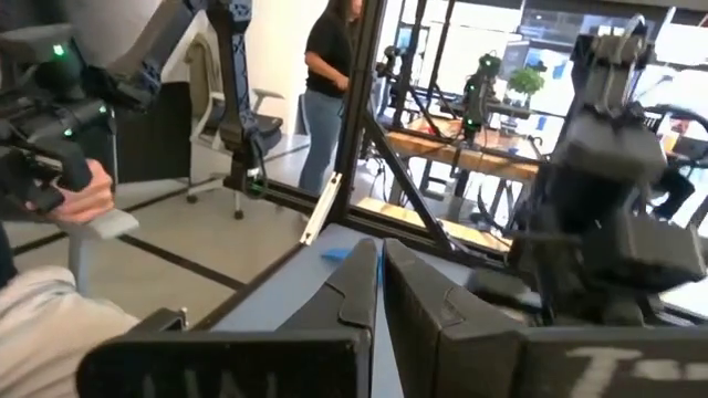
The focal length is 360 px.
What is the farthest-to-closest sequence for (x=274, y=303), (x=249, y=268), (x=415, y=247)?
(x=249, y=268) → (x=415, y=247) → (x=274, y=303)

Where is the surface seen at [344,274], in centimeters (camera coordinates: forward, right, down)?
(7.9, -0.1, 1.6)

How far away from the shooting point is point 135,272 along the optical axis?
6.391ft

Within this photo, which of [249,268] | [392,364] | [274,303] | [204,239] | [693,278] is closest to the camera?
[693,278]

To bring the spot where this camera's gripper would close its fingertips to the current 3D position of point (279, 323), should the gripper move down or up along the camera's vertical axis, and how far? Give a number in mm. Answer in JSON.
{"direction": "down", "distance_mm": 136}

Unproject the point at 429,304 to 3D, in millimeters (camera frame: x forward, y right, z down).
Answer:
(66, 15, 19)

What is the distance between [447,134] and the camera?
196.1cm

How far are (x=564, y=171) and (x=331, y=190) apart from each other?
48.7 centimetres

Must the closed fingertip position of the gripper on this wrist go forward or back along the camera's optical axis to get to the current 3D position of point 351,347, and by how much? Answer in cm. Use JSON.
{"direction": "back", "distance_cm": 7.4}

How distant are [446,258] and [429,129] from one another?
4.740 feet

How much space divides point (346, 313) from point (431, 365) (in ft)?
0.06

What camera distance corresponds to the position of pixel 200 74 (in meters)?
2.62

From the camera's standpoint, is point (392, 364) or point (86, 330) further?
point (86, 330)

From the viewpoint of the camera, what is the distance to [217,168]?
3.27 m

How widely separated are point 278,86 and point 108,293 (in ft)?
7.59

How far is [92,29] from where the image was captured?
6.877ft

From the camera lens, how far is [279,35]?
330.3 centimetres

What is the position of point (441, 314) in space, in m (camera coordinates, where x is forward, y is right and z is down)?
(0.063, 0.016, 0.020)

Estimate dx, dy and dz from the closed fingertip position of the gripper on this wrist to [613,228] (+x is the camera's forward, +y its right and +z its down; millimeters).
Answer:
(108, 150, -1)

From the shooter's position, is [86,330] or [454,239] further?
[454,239]

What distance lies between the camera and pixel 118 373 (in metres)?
0.04

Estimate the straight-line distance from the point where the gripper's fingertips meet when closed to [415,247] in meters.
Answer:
0.60

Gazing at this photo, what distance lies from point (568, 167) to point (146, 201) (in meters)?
3.04

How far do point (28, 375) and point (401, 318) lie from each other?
0.64m

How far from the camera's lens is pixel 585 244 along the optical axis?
0.23 m

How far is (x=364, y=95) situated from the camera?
0.66m
